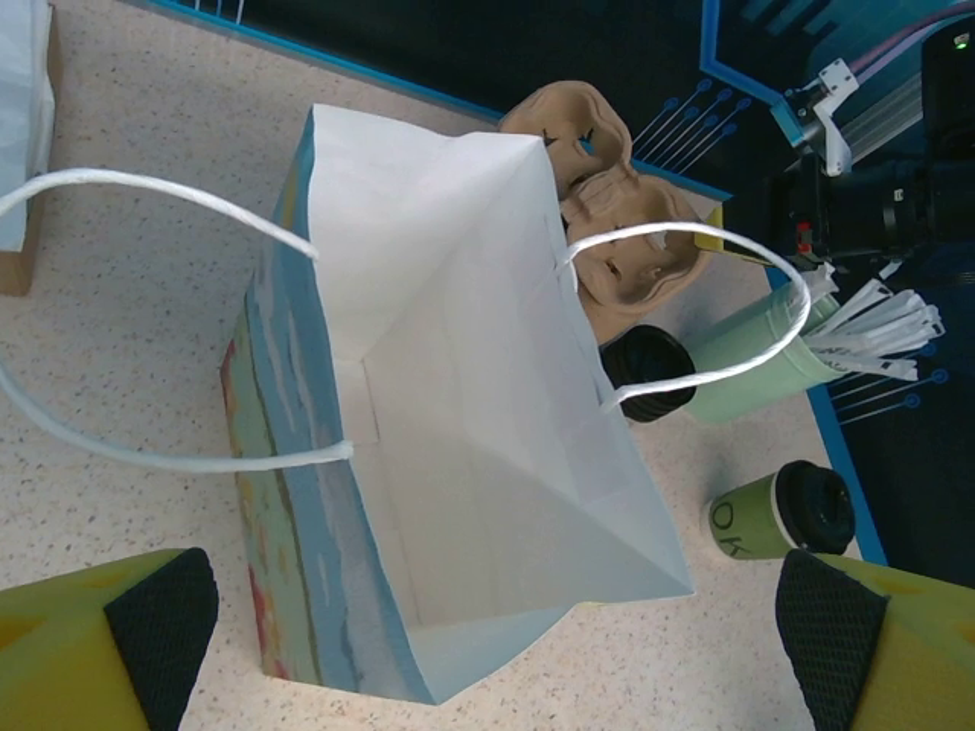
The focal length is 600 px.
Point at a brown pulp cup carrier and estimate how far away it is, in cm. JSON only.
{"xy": [631, 274], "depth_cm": 52.6}
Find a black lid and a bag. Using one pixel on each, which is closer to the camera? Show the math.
Black lid: at (814, 503), depth ≈ 51.0 cm
Bag: at (495, 503), depth ≈ 33.0 cm
Comparison: 33.0 < 51.0
Answer: bag
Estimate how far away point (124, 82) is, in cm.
48.4
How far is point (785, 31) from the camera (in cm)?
67.1
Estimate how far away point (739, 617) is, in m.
0.580
